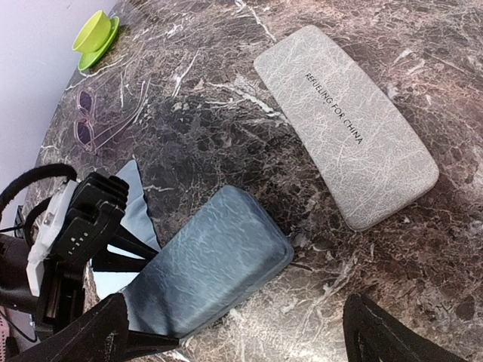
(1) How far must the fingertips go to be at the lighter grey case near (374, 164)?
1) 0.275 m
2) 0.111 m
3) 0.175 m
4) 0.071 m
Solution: 2
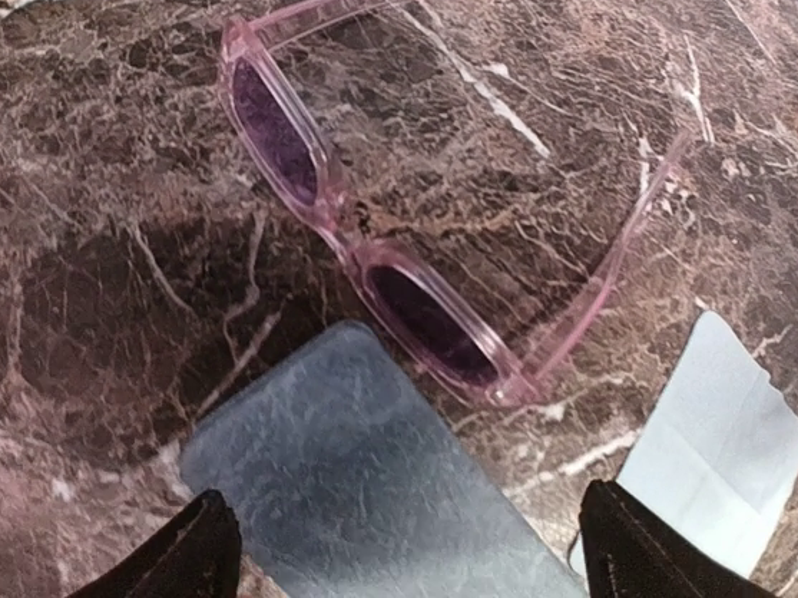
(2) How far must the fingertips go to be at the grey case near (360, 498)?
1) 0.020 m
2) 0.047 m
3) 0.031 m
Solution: 3
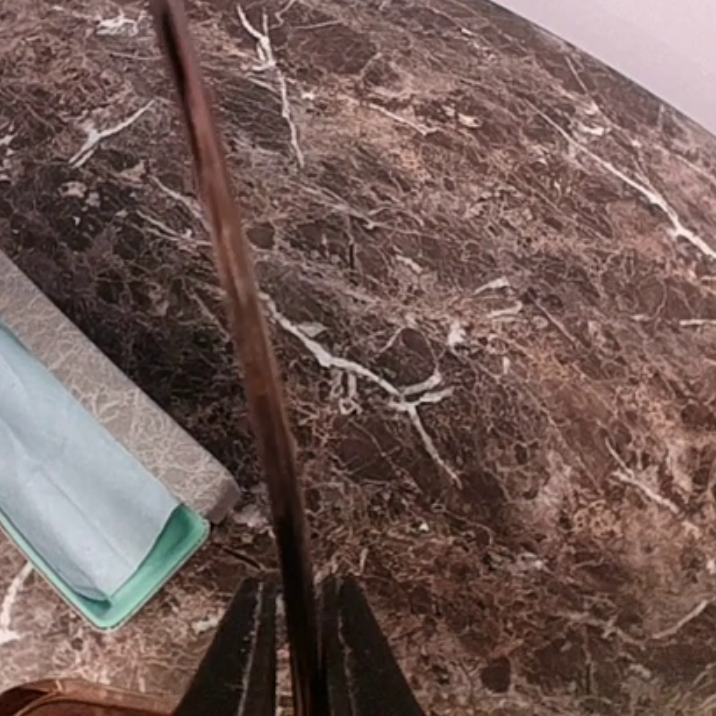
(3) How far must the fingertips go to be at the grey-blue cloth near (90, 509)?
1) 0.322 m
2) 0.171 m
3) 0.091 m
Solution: 2
